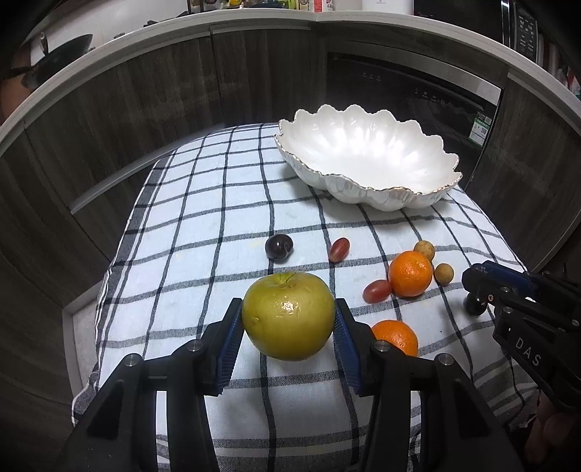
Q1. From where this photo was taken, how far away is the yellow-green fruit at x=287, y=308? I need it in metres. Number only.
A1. 0.09

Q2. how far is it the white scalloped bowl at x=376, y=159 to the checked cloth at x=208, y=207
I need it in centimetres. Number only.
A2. 29

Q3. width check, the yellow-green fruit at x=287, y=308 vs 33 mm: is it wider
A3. Yes.

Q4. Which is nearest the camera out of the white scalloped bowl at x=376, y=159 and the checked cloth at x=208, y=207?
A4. checked cloth

